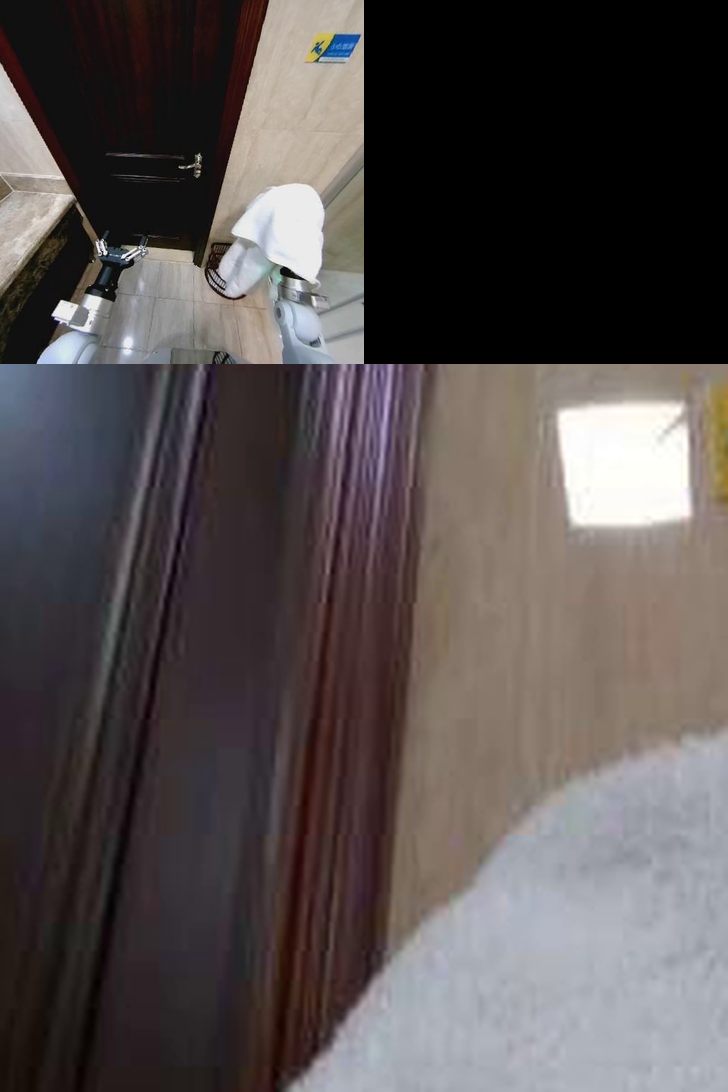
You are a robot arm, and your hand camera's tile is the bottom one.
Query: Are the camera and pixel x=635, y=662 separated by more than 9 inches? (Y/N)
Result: Y
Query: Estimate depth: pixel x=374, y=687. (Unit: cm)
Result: I'd estimate 55.5 centimetres.
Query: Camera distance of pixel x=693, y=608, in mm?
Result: 553 millimetres or so.
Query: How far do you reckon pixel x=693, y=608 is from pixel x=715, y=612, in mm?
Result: 11 millimetres
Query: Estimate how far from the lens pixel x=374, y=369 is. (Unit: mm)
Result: Roughly 650 millimetres from the viewpoint.
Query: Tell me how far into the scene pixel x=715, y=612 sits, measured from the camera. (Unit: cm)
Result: Somewhere near 54.8 centimetres.
